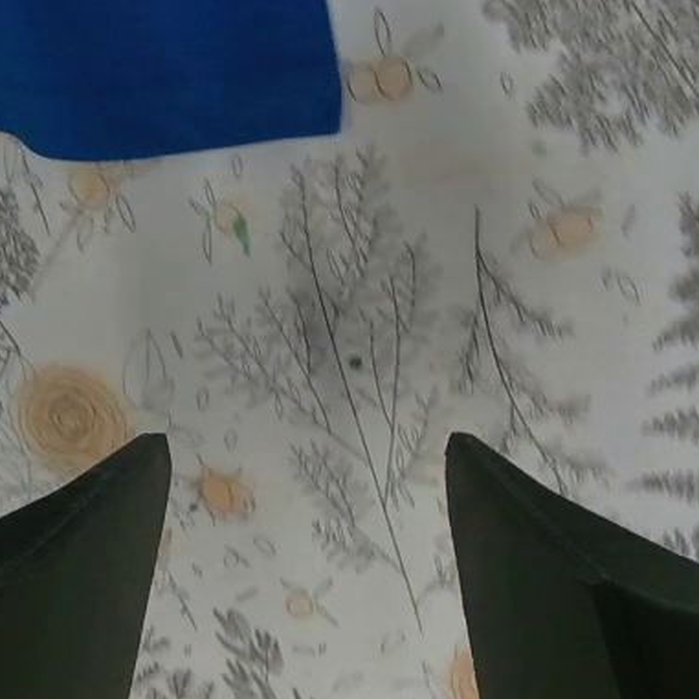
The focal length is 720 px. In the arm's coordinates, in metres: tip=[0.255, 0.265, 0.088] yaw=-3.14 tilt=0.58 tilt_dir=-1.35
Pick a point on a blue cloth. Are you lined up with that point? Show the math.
Blue cloth: pixel (88, 33)
Where the gripper would land: (340, 356)
Error right in the picture ≈ -0.068 m
Error up in the picture ≈ 0.087 m
Picture right, in the arm's axes = (cos(yaw), sin(yaw)) = (cos(-3.14), sin(-3.14)) = (-1.000, -0.002)
Picture up, in the arm's axes = (-sin(yaw), cos(yaw)) = (0.002, -1.000)
Move = error right · picture right + error up · picture up = -0.068 · (-1.000, -0.002) + 0.087 · (0.002, -1.000) = (0.068, -0.087) m
Target = tip + move = (0.255, 0.265) + (0.068, -0.087) = (0.323, 0.178) m
Distance to move = √(0.068² + (-0.087)²) = 0.110 m
Lined up (within 0.02 m)? 0.110 ≥ 0.02, so no
